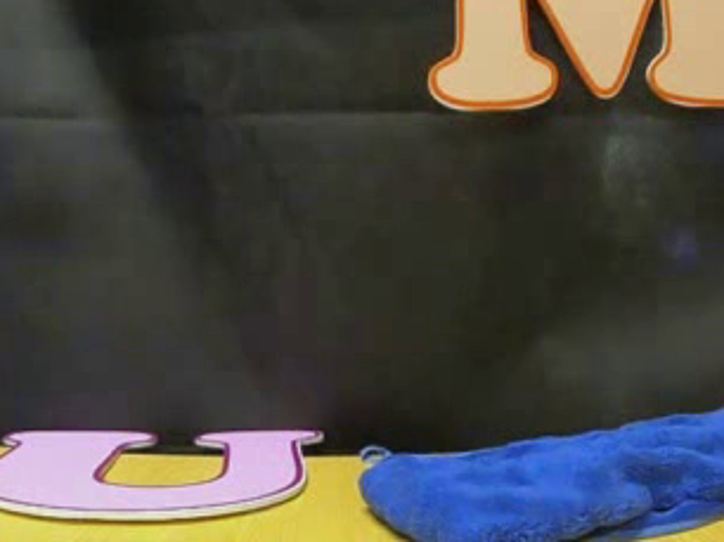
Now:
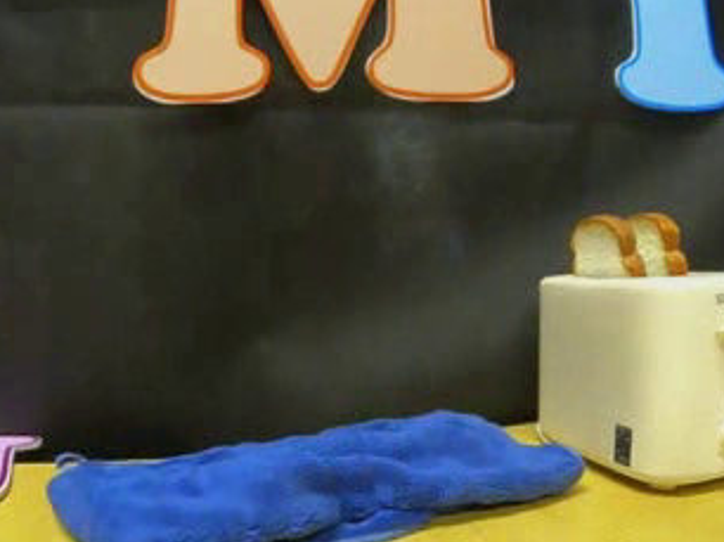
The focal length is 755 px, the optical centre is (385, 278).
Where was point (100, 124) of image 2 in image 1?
[390, 129]
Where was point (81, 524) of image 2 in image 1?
[404, 513]
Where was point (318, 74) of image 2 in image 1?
[603, 82]
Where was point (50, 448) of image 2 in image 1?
[342, 442]
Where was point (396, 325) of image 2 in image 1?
[679, 327]
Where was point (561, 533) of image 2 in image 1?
out of view
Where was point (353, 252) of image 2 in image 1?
[641, 255]
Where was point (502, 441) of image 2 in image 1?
out of view
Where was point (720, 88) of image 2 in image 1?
out of view
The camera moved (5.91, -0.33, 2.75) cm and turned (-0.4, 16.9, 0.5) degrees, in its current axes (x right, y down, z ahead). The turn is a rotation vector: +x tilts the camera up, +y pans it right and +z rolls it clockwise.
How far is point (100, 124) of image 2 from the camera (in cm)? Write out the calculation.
Match in image 1: (390, 129)
Lens distortion: too large to triangulate
Estimated depth ≈ 59.9 cm
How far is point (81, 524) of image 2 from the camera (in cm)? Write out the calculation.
Match in image 1: (404, 513)
Lens distortion: too large to triangulate
Estimated depth ≈ 38.2 cm
